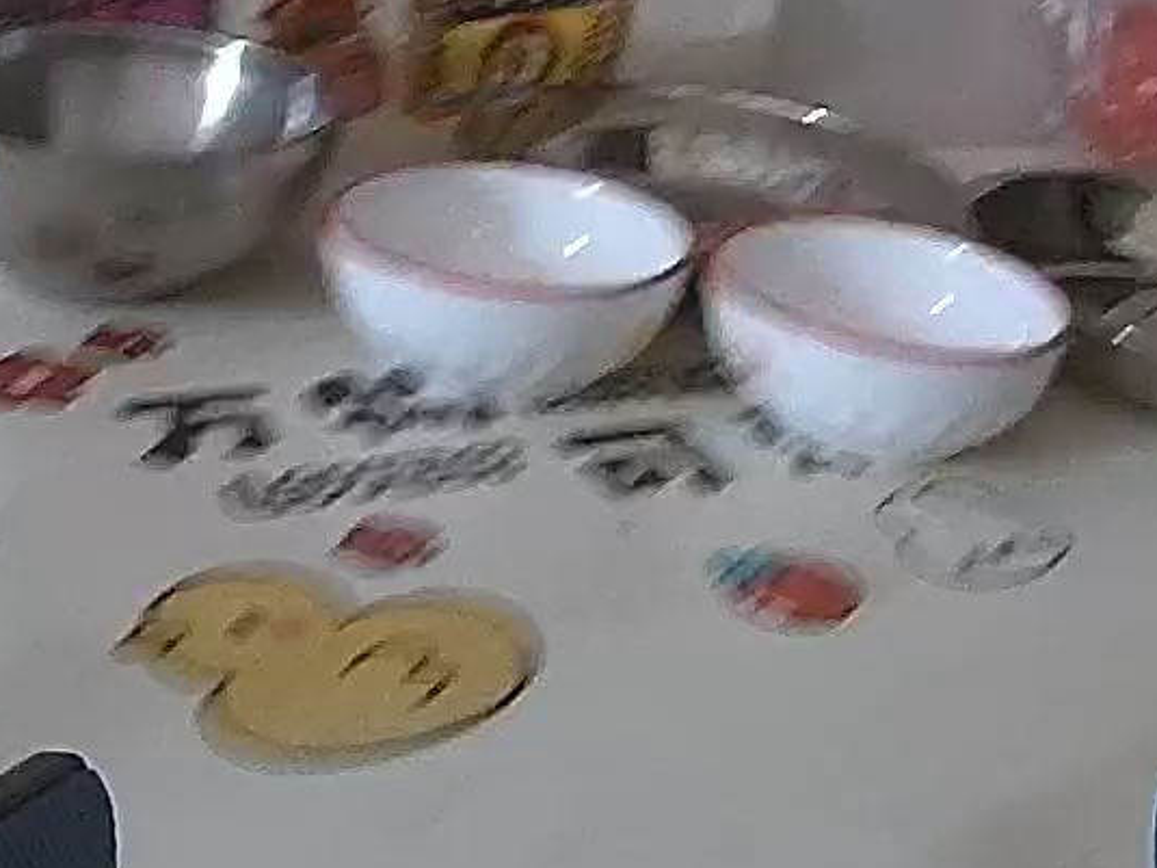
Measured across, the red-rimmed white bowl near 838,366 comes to 3.6 in.
